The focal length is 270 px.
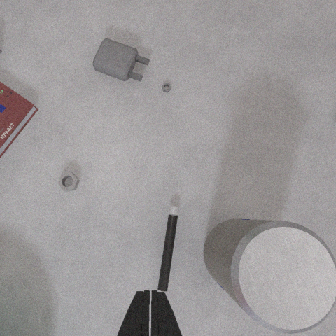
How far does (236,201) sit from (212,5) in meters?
0.248

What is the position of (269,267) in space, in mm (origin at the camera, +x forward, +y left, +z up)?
(190, -69, -68)

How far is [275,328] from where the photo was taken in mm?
185

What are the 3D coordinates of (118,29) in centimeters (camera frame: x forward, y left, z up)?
(33.6, 6.3, 17.5)

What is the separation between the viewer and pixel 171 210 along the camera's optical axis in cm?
29.2

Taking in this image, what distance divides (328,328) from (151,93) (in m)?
0.315

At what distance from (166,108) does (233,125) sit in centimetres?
8.0

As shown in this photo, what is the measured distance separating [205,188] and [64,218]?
0.161 meters

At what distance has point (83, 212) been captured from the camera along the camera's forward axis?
0.295 metres

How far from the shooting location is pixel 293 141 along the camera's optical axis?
32.3cm

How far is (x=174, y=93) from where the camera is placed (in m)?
0.325

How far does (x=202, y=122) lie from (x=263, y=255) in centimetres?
17.4

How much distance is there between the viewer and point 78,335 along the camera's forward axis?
273 mm

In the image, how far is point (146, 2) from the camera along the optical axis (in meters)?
0.344

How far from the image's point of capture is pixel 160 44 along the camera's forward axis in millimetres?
335

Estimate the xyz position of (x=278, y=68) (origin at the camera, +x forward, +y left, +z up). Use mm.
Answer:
(338, -132, 120)

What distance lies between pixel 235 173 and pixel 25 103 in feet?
0.830

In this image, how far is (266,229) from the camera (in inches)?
7.66
